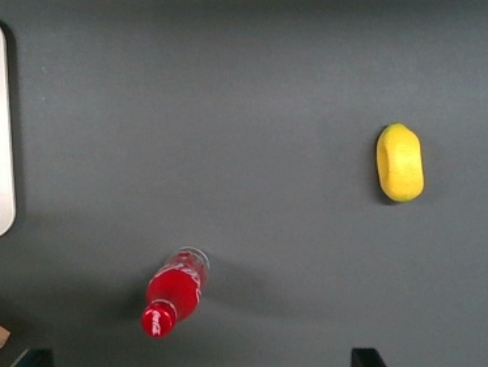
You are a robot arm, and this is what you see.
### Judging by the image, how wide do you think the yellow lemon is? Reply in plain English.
Just about 48 mm.

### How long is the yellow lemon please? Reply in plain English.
Maybe 85 mm.

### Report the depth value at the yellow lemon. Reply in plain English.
Somewhere near 540 mm.

